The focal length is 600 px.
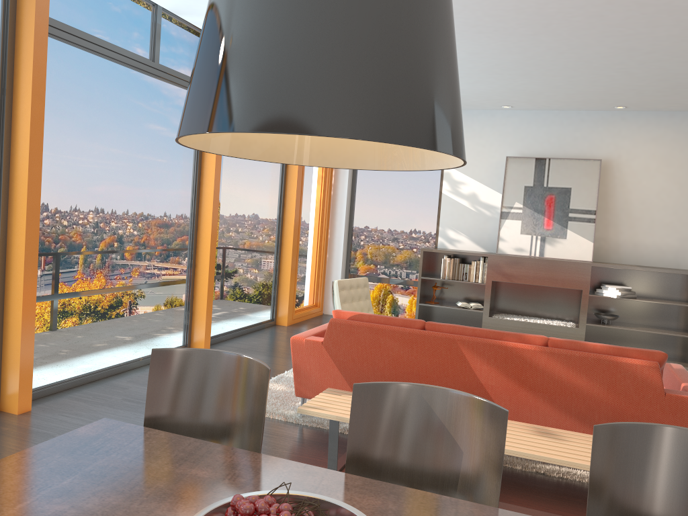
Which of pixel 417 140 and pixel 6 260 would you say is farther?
pixel 6 260

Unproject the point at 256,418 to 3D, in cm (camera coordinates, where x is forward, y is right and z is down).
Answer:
(202, -30, 56)

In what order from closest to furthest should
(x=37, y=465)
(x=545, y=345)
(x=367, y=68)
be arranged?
(x=367, y=68)
(x=37, y=465)
(x=545, y=345)

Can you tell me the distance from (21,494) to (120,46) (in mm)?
4188

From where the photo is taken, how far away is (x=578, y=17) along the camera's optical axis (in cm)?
457

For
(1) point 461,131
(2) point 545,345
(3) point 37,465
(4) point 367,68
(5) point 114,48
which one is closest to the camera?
(4) point 367,68

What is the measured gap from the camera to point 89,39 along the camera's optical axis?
4.52 meters

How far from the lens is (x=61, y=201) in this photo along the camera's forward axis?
14.6ft

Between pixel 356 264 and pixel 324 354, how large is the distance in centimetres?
512

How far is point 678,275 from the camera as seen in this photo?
7.46 m

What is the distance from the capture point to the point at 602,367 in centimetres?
345

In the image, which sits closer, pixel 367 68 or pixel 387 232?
pixel 367 68

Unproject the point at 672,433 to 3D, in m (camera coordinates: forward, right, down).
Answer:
(1.67, 0.92, 0.51)

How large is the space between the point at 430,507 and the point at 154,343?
177 inches

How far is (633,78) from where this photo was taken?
6.18 meters

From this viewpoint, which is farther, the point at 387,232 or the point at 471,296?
the point at 387,232

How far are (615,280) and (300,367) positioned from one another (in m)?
5.21

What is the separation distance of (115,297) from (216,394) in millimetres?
3288

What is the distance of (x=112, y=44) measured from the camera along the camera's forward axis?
15.7 feet

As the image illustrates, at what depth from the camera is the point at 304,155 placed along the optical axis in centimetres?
146

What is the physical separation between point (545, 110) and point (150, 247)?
556 cm

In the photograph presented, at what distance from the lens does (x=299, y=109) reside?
3.00 feet

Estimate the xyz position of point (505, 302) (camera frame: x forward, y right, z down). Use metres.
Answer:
(7.69, 2.09, 0.64)
